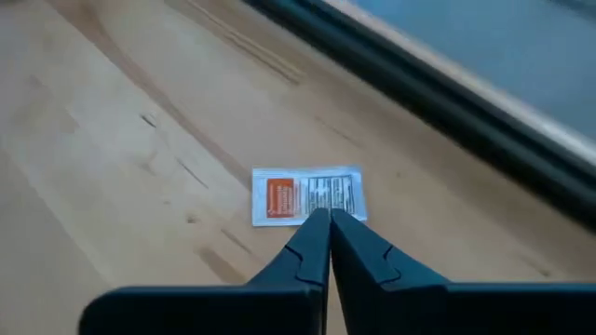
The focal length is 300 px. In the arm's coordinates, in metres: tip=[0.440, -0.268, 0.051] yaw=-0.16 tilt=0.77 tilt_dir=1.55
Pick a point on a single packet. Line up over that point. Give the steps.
Single packet: pixel (307, 196)
Spot straight below the gripper: (337, 243)
Error right in the picture ~ -0.015 m
Error up in the picture ~ 0.025 m
Picture right, in the arm's axes = (cos(yaw), sin(yaw)) = (cos(-0.16), sin(-0.16)) = (0.987, -0.159)
Picture up, in the arm's axes = (-sin(yaw), cos(yaw)) = (0.159, 0.987)
Move = error right * picture right + error up * picture up = -0.015 * (0.987, -0.159) + 0.025 * (0.159, 0.987) = (-0.011, 0.027) m
Target = tip + move = (0.440, -0.268) + (-0.011, 0.027) = (0.429, -0.241) m
Distance to move = sqrt((-0.011)**2 + 0.027**2) = 0.029 m
Lined up to begin with (within 0.02 m)? 0.029 >= 0.02, so no
